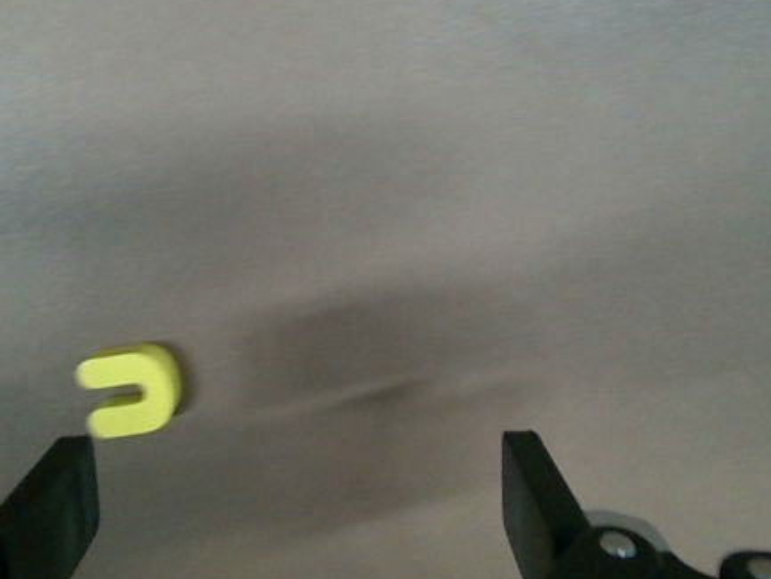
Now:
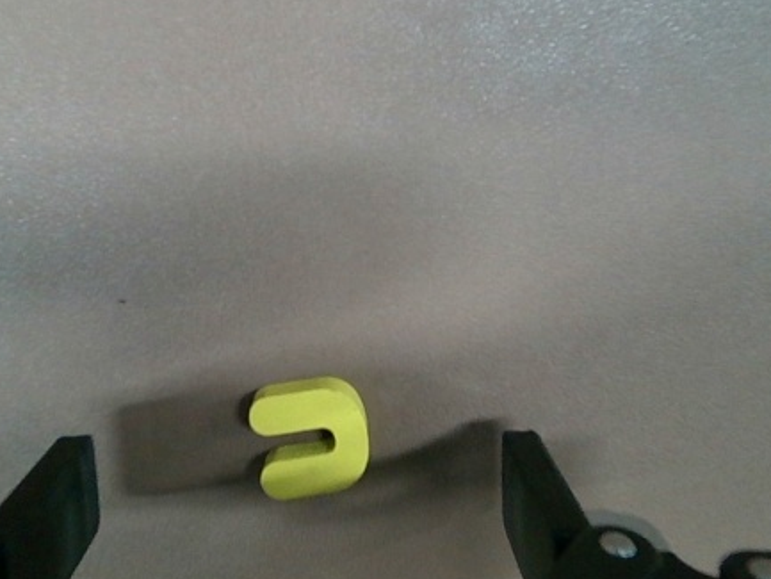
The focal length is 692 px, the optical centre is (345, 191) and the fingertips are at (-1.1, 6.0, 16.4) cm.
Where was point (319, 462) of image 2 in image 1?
[137, 409]
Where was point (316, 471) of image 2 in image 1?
[135, 415]
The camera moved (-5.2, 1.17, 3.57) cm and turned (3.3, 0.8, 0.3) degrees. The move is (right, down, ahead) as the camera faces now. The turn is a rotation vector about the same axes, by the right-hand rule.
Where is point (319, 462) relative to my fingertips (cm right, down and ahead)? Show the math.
In image 1: (137, 409)
Lens distortion: small
Corrected for the turn = (137, 409) rotated by (-3.3, -0.8, -0.3) degrees = (123, 456)
Parallax in x = 123 - 319 = -196 px
Pixels from centre = 123 - 345 = -222 px
Depth = (focal length * move right - pixels from centre * move ahead) / parallax = (692 * (-5.2) - (-222) * 3.57) / (-196) = (-3598.4 - (-792.54)) / (-196) = -2805.86 / (-196) = 14.3 cm
Right of the camera = (x - centre x) * depth / focal length = (319 - 345) * 14.3 / 692 = -0.5 cm
Down from the camera = (y - centre y) * depth / focal length = (462 - 191) * 14.3 / 692 = 5.6 cm
Offset = (right, down, depth) - fingertips = (-0.5, 5.6, 14.3) - (-1.1, 6.0, 16.4) = (0.6, -0.4, -2.1) cm
Between the fingers? yes
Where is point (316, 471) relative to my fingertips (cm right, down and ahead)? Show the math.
In image 1: (135, 415)
Lens distortion: small
Corrected for the turn = (135, 415) rotated by (-3.3, -0.8, -0.3) degrees = (121, 462)
Parallax in x = 121 - 316 = -195 px
Pixels from centre = 121 - 345 = -224 px
Depth = (focal length * move right - pixels from centre * move ahead) / parallax = (692 * (-5.2) - (-224) * 3.57) / (-195) = (-3598.4 - (-799.68)) / (-195) = -2798.72 / (-195) = 14.4 cm
Right of the camera = (x - centre x) * depth / focal length = (316 - 345) * 14.4 / 692 = -0.6 cm
Down from the camera = (y - centre y) * depth / focal length = (471 - 191) * 14.4 / 692 = 5.8 cm
Offset = (right, down, depth) - fingertips = (-0.6, 5.8, 14.4) - (-1.1, 6.0, 16.4) = (0.5, -0.2, -2.0) cm
Between the fingers? yes
